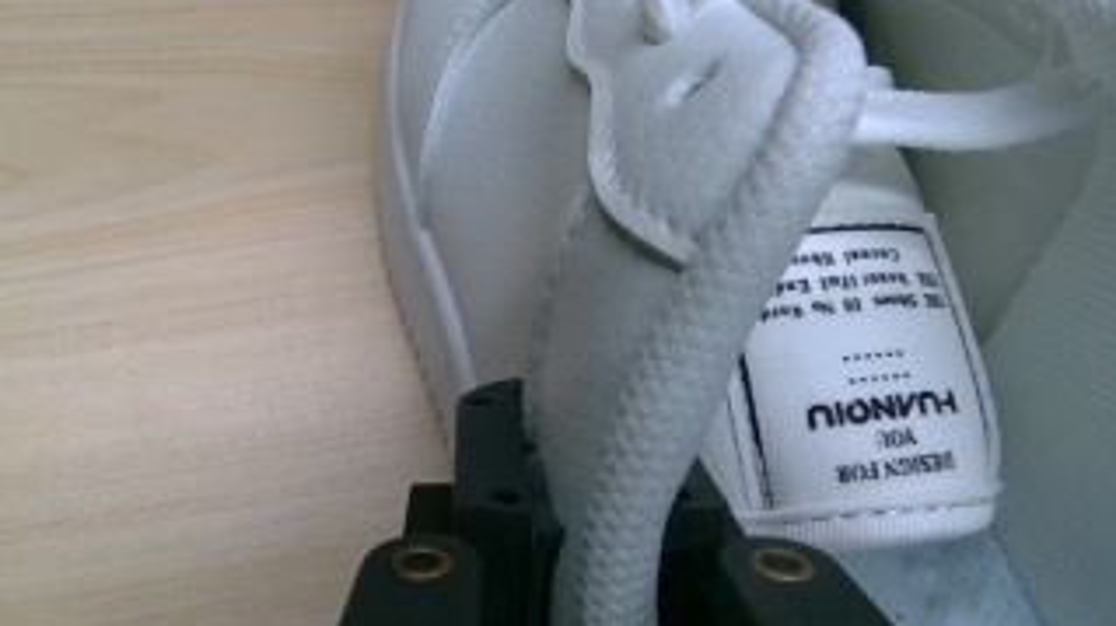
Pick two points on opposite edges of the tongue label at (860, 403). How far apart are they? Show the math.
Physical size ≈ 4.9 cm
Endpoints: (844, 225), (873, 542)
Apparent size = √((873 − 844)² + (542 − 225)²) = 318 px
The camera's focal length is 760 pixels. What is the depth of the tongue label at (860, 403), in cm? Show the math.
Depth = focal length × physical size / apparent size = 760 × 4.9 / 318 = 11.7 cm
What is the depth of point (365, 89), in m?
0.196
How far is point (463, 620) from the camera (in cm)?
6.5
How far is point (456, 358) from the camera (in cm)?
13.7
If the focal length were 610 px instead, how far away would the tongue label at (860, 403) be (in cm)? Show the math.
Depth = focal length × physical size / apparent size = 610 × 4.9 / 318 = 9.4 cm
